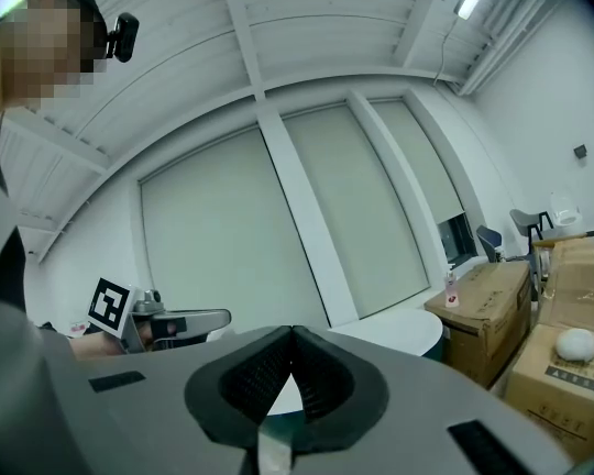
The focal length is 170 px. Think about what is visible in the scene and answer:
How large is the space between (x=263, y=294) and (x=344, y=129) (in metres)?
1.857

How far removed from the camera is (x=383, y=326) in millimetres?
1039

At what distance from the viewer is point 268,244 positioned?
56.07 inches

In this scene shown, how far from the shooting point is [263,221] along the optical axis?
1.457 metres

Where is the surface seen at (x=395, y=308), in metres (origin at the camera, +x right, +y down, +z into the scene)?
(0.879, 0.617, 1.277)

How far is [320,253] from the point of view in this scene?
123.6cm

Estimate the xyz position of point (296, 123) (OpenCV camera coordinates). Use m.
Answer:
(0.001, -1.233, 1.617)

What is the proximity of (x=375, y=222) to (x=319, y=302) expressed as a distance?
879 millimetres

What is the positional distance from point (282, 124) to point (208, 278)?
161.4 centimetres

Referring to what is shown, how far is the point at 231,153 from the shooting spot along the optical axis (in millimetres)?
1575

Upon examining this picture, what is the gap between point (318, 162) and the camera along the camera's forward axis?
154.2cm

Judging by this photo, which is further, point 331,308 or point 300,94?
point 300,94

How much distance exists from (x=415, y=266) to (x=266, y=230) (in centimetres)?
143.1

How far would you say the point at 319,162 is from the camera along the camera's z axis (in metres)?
1.542

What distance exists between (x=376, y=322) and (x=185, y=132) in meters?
2.532

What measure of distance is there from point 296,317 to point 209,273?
0.883 meters

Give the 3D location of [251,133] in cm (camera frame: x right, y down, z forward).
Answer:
(-48.1, -112.8, 160.7)

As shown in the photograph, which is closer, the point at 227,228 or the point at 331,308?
the point at 331,308

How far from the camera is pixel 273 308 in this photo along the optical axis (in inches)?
52.67

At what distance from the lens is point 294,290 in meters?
1.360
